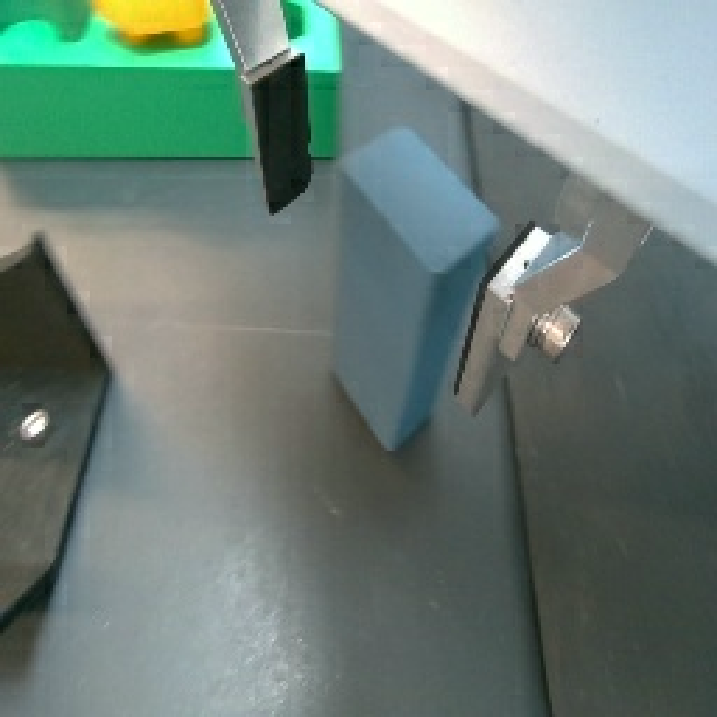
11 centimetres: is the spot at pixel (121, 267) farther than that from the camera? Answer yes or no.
Yes
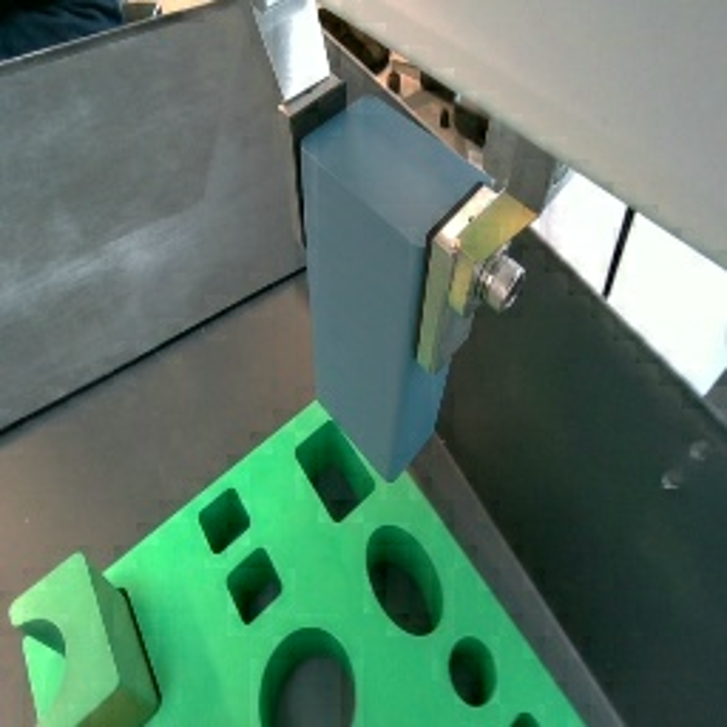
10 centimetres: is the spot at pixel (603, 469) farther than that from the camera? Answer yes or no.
Yes
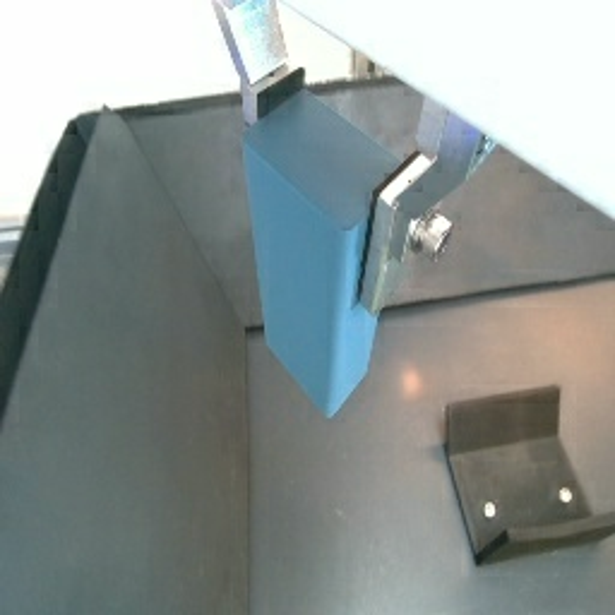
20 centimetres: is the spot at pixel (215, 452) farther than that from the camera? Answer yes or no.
Yes
